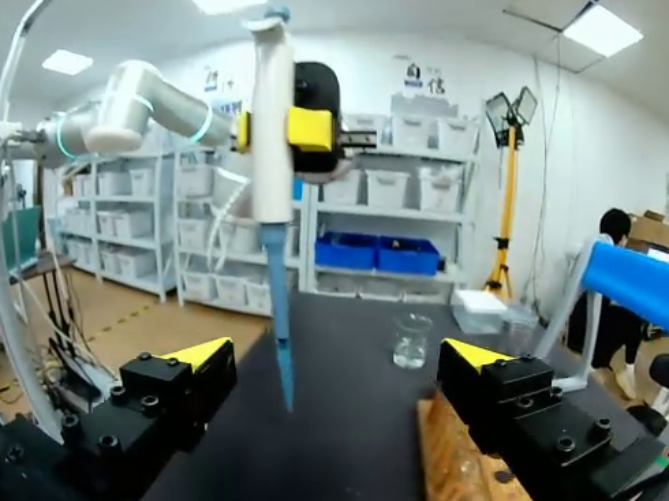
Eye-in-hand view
**Estimate the camera's range to the spot at [550, 63]. No need to be exact.**
1.8 m

**The spot at [378, 22] is how far from the camera? No need to be exact.**
2.0 m

**the spot at [225, 51] further from lens than the spot at [242, 406]
Write 1 for yes and 0 for no.**
1

**I want to know how far the spot at [294, 30] is from the camera. No need to be exact.**
2.2 m

